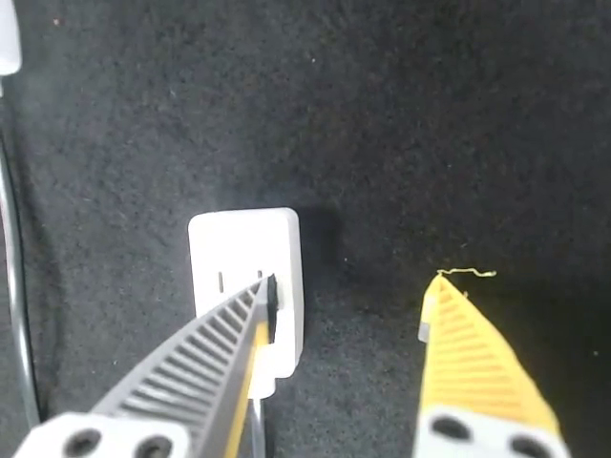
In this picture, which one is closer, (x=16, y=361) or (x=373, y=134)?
(x=373, y=134)

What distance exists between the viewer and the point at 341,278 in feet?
0.45

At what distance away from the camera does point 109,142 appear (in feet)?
0.49

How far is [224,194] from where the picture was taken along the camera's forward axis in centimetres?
14.1

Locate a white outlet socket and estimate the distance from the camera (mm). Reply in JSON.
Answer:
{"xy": [246, 271], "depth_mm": 125}

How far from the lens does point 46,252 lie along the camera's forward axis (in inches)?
6.20

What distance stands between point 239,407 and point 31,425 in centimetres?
12.4

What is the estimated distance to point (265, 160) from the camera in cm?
13.7

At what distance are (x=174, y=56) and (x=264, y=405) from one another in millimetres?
119

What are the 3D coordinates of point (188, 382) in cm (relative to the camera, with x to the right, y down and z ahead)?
(-2.3, 3.1, 8.6)

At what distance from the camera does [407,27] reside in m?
0.12

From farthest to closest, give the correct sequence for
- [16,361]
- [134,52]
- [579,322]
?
[16,361] > [134,52] > [579,322]

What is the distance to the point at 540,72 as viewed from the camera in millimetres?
119

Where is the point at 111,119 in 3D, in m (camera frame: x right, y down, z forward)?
(-0.066, -0.037, 0.147)

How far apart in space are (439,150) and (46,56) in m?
0.14

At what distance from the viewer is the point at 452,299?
0.375ft

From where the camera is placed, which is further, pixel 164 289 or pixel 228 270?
pixel 164 289

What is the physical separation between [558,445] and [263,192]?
0.10 meters
